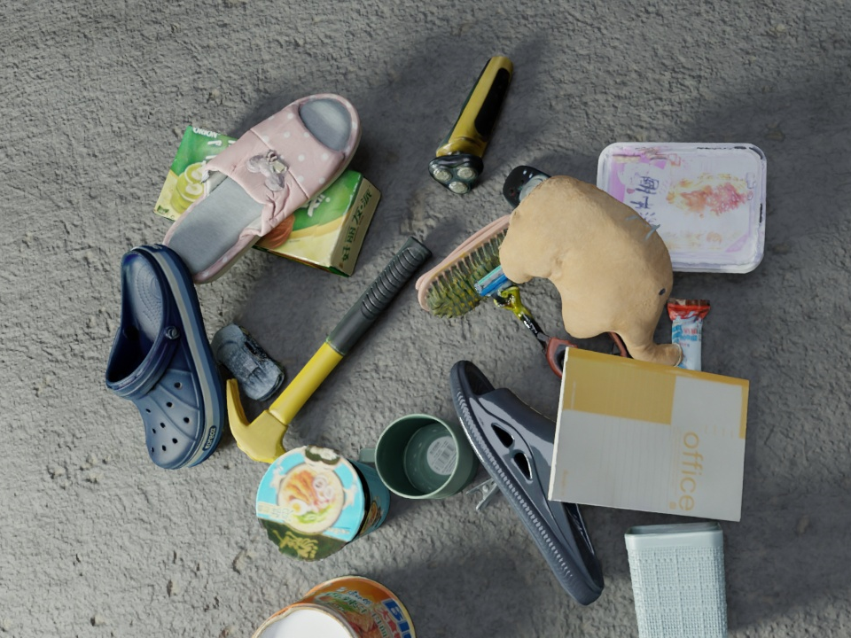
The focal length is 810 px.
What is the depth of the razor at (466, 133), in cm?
92.7
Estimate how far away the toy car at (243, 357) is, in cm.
93.1
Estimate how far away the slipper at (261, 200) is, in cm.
88.6
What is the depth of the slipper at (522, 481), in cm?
80.7
